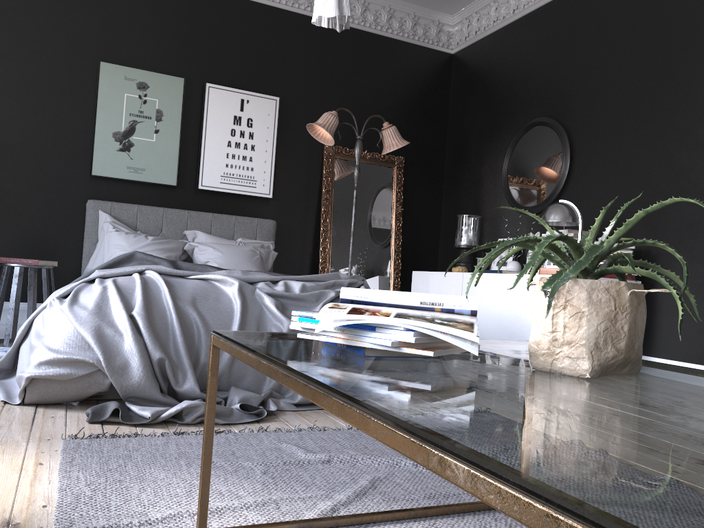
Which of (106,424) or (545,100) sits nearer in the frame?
(106,424)

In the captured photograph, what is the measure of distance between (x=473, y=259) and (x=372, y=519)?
4.84m

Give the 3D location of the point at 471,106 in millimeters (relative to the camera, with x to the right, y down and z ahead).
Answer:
(1349, -1903, 6852)

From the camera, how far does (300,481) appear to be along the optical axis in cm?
215

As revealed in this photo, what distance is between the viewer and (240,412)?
302 cm

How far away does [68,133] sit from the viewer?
5.56 meters

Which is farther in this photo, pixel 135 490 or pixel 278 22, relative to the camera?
pixel 278 22

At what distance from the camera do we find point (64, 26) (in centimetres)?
553

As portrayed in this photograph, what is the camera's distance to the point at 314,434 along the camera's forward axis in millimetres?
2805

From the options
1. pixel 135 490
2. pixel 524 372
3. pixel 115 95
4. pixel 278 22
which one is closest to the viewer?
pixel 524 372

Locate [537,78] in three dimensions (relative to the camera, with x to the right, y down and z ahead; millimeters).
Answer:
(1793, -1910, 5897)

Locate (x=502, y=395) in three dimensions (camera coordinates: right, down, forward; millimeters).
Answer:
(227, 180, 917)

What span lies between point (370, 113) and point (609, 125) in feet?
8.83

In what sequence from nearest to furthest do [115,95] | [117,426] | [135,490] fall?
1. [135,490]
2. [117,426]
3. [115,95]

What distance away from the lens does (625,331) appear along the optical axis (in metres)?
1.17

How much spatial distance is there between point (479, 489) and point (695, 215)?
4.44 meters

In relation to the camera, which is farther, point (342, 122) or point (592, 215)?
point (342, 122)

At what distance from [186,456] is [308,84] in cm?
500

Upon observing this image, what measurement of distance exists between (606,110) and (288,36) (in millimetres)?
3293

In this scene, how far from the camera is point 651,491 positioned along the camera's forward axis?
0.50 meters

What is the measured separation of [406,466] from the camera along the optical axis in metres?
2.39

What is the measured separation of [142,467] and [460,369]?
57.9 inches

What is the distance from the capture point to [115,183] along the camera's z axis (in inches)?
226
